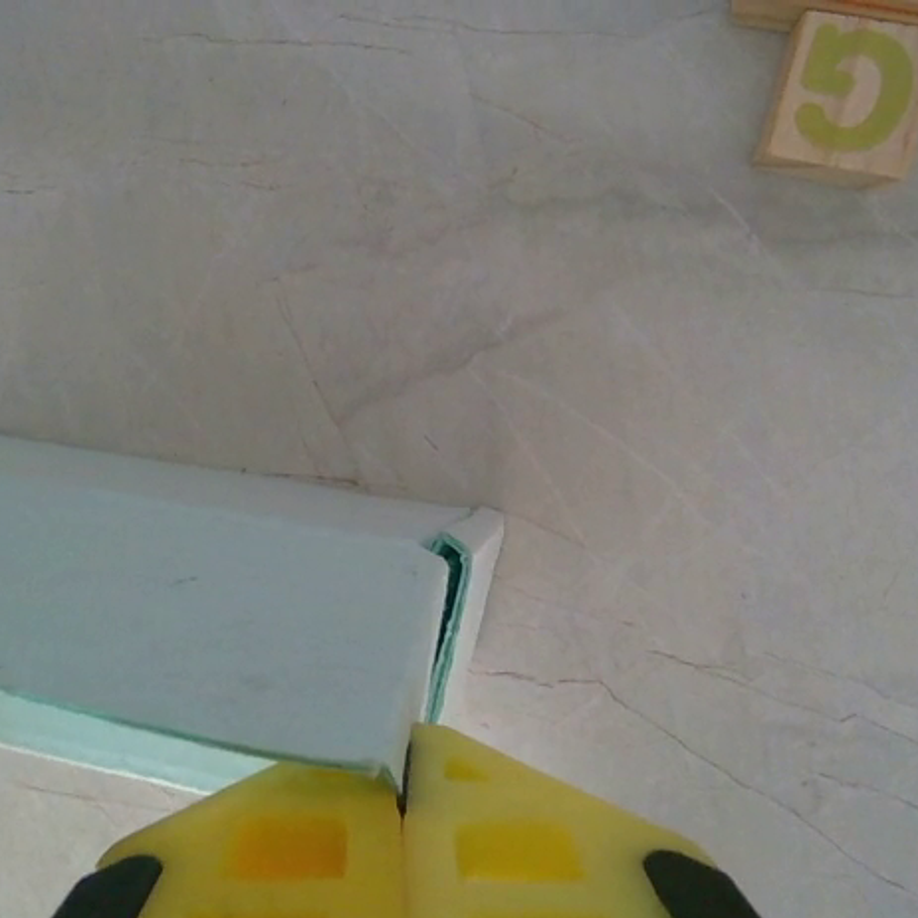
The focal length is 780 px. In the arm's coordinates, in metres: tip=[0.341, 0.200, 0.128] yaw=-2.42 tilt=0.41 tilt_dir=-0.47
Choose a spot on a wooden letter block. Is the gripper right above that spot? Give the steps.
Wooden letter block: pixel (857, 78)
Where the gripper would land: (464, 588)
Offset right in the picture ~ 0.085 m
Offset up in the picture ~ 0.113 m
Picture right, in the arm's axes = (cos(yaw), sin(yaw)) = (cos(-2.42), sin(-2.42)) = (-0.751, -0.661)
Picture up, in the arm's axes = (-sin(yaw), cos(yaw)) = (0.661, -0.751)
Move = offset right * picture right + offset up * picture up = 0.085 * (-0.751, -0.661) + 0.113 * (0.661, -0.751) = (0.011, -0.141) m
Goal = tip + move = (0.341, 0.200) + (0.011, -0.141) = (0.352, 0.059) m
Distance to move = sqrt(0.011**2 + (-0.141)**2) = 0.141 m
Lined up (within 0.02 m)? 0.141 >= 0.02, so no
